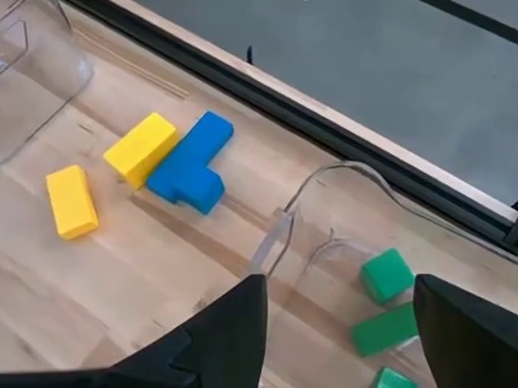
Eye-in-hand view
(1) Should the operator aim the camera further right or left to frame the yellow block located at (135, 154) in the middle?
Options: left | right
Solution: left
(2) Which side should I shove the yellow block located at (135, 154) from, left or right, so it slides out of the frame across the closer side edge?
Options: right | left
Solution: right
